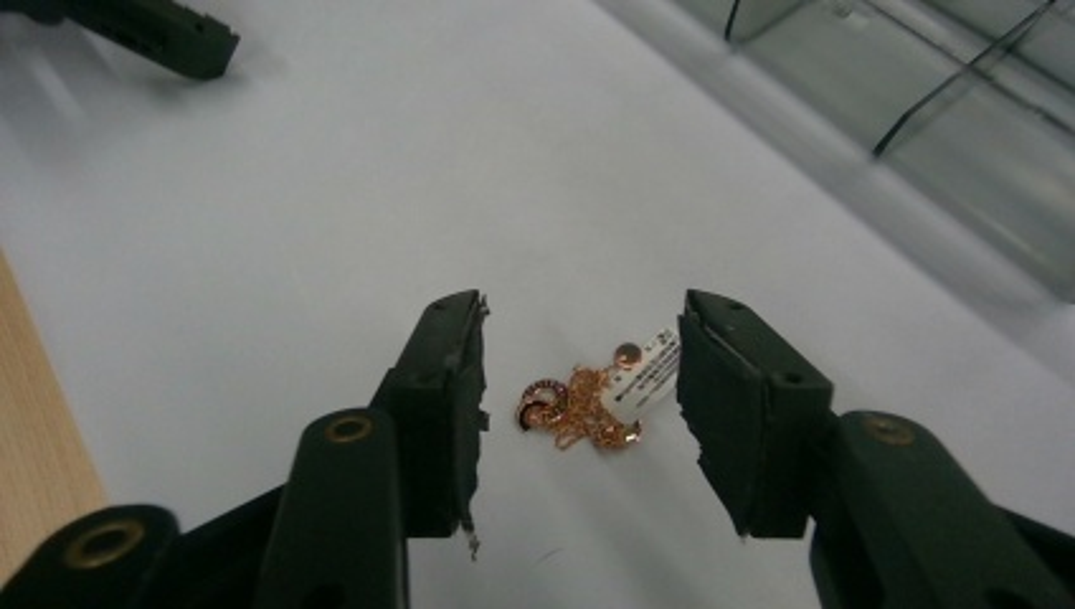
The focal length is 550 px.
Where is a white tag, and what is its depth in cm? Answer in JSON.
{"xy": [637, 389], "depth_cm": 14.2}
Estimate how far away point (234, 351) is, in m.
0.154
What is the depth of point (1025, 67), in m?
0.169
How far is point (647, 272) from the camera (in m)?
0.157
